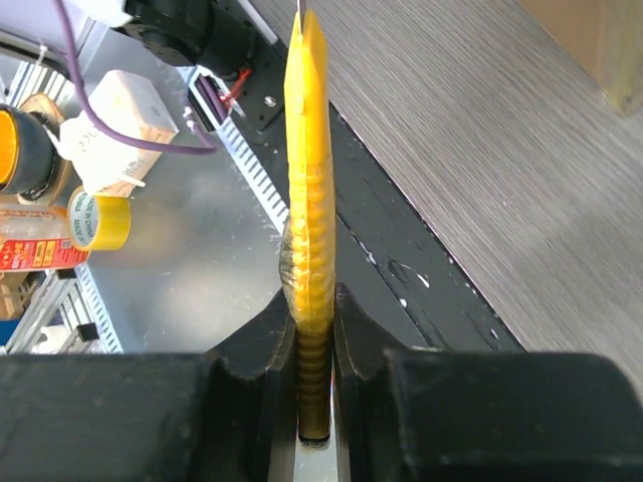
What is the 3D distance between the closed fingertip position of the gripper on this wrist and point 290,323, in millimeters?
52

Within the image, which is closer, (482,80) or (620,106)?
(620,106)

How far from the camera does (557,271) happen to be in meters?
0.29

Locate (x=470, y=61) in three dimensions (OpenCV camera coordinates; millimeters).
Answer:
(121, -147, 320)

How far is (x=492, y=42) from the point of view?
31.1 cm

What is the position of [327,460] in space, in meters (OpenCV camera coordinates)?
(0.004, 0.220, 0.391)

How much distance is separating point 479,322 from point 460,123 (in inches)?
6.49

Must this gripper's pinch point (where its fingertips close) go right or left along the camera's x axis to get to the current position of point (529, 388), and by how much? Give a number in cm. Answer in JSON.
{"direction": "right", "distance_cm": 2.0}

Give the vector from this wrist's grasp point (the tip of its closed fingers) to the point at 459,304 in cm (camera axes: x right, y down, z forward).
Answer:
(11.6, 3.5, 17.6)

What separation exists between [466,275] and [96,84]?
2.019 feet

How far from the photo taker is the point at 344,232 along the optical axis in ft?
1.25

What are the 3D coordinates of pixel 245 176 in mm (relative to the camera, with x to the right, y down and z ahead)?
(-88, -74, 450)

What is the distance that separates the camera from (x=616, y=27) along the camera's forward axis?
27.0 centimetres

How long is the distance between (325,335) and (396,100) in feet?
0.99

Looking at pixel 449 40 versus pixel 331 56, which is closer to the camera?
pixel 449 40

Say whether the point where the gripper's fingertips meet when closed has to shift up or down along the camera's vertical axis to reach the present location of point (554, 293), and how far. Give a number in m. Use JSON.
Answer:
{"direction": "down", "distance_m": 0.021}

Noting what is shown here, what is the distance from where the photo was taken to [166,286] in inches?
20.60

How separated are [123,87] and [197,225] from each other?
0.614 ft

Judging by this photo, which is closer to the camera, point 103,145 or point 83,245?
point 103,145

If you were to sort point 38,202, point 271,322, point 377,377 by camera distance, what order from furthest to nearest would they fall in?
1. point 38,202
2. point 271,322
3. point 377,377

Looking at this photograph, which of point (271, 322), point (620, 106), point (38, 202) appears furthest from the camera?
point (38, 202)

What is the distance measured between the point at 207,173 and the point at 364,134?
8.34 inches

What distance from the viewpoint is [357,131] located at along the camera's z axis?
1.230 feet

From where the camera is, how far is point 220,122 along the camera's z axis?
18.62 inches

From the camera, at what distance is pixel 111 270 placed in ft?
1.94

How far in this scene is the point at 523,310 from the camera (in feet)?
0.98

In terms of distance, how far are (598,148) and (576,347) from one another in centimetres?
14.4
